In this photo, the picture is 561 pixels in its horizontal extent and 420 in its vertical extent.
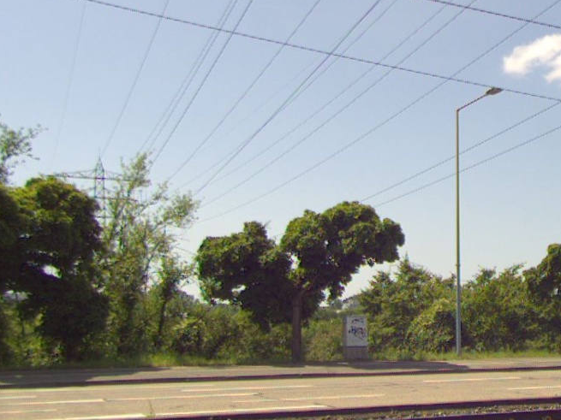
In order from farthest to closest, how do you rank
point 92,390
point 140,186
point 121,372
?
1. point 140,186
2. point 121,372
3. point 92,390

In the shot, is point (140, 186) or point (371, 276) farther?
point (371, 276)

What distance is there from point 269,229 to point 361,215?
119 inches

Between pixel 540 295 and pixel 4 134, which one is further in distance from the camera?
pixel 540 295

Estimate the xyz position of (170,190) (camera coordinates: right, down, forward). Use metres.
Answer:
(-3.31, -0.52, 27.38)

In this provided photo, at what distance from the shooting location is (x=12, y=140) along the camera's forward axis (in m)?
27.7

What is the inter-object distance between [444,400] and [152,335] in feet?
64.4

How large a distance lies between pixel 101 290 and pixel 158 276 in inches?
199

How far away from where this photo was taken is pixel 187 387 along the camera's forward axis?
651 inches

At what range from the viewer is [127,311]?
2889 centimetres

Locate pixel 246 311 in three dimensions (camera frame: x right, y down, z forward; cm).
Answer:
(-106, 320, 2777)

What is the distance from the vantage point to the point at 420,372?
19800 mm

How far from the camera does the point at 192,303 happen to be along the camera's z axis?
30.4 meters

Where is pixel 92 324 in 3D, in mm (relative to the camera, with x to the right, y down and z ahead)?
(-5176, 3165, 24797)

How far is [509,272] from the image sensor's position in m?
33.8

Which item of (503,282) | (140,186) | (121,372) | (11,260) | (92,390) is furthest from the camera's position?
(503,282)

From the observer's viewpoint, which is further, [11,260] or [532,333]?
[532,333]

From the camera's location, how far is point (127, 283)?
94.3ft

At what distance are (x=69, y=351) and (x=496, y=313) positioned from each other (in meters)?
16.0

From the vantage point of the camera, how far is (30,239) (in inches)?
910

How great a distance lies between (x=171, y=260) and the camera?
31123 millimetres

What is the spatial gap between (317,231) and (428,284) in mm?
11234

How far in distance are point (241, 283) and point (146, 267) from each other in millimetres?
3787
